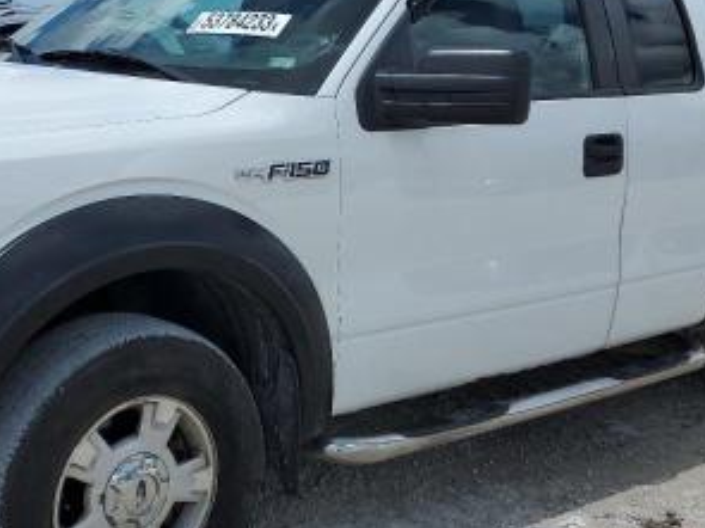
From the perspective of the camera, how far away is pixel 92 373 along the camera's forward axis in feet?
9.81

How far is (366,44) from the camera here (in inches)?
143

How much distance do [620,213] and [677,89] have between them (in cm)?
59

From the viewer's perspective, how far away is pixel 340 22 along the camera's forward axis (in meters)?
3.72

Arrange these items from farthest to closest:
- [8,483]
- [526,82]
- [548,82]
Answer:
1. [548,82]
2. [526,82]
3. [8,483]

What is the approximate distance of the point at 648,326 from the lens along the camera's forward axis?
4.73 metres

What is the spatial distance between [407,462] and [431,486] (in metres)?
0.23

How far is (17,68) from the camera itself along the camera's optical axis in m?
3.91

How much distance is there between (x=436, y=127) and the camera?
12.3 ft

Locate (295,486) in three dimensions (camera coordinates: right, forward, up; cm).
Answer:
(-16, 372, -63)

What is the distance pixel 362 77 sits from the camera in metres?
3.59

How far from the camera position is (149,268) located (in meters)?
3.12

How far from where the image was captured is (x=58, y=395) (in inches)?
116

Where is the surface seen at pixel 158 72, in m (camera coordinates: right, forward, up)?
(-0.55, 3.74, 0.54)

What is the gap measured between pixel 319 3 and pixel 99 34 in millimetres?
764

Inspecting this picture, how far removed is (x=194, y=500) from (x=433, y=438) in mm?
806

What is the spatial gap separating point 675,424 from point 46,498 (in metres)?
3.30

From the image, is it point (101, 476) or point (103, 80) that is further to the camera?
point (103, 80)

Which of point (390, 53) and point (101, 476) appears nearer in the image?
point (101, 476)

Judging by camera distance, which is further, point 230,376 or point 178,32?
point 178,32

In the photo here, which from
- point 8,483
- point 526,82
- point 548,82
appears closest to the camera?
point 8,483

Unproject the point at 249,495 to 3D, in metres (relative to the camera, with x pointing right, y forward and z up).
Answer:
(-0.27, 3.42, -0.60)

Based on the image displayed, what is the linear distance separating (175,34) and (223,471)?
135 centimetres
